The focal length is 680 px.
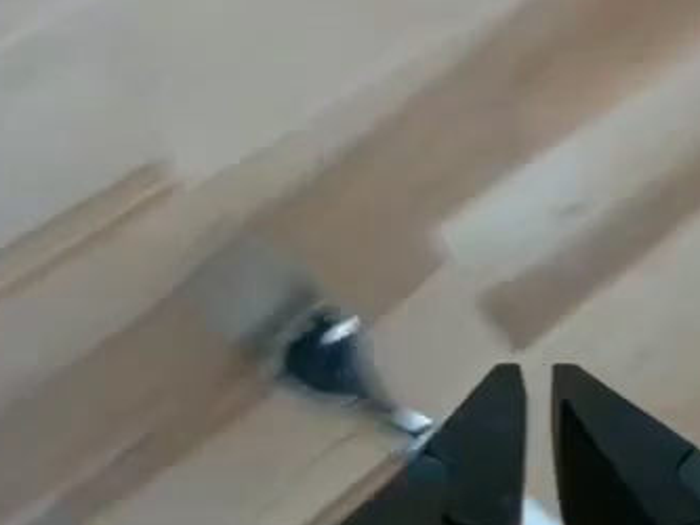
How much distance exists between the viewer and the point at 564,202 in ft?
0.665

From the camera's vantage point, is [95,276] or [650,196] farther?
[650,196]

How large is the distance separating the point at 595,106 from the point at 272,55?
0.325 ft

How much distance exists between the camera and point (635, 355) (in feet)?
0.660

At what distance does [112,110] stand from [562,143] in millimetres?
126

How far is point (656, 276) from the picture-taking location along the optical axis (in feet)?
0.671

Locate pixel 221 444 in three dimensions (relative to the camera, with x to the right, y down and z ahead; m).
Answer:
(-0.032, 0.047, 0.184)

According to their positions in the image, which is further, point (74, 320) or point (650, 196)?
point (650, 196)

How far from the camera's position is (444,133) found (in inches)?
7.87

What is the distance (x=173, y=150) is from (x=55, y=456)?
81mm

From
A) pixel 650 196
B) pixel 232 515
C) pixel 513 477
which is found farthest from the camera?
pixel 650 196

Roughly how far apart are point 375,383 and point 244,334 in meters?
0.037

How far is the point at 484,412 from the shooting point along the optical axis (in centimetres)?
8.3

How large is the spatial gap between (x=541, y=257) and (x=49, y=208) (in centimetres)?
13.2

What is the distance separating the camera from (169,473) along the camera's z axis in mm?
182

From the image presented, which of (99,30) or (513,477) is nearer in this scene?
(513,477)

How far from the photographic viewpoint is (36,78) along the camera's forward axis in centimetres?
18.8

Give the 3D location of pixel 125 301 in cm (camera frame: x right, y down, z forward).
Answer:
(-5.5, 1.0, 18.5)

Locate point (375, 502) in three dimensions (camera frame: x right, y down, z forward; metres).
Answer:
(0.002, 0.022, 0.064)

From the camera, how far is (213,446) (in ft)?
0.603

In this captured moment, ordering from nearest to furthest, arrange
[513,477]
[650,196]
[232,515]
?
[513,477] → [232,515] → [650,196]

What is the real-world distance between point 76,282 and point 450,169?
103 millimetres

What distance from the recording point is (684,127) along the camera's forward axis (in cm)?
21.1
